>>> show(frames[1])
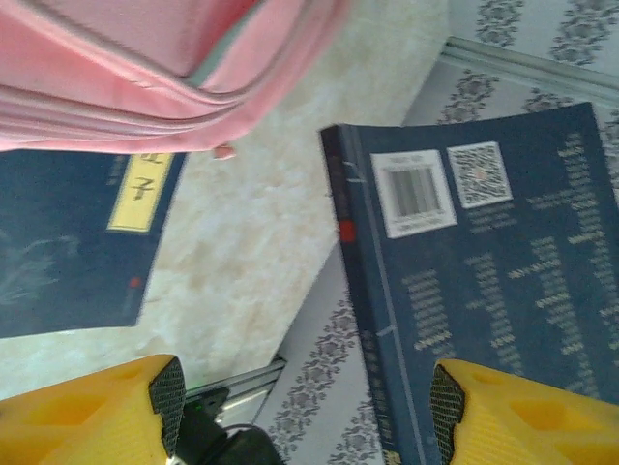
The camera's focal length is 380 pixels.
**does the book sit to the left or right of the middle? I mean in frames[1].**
Left.

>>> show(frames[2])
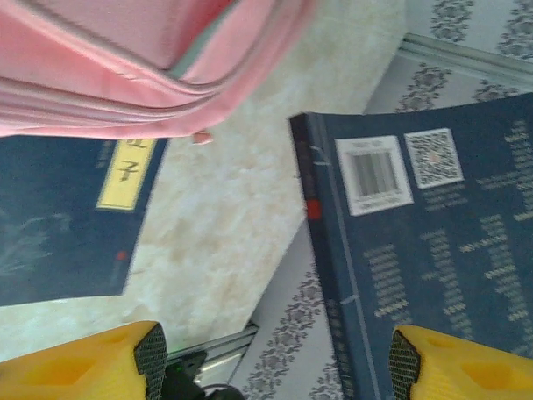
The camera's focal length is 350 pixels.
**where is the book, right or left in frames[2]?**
Left.

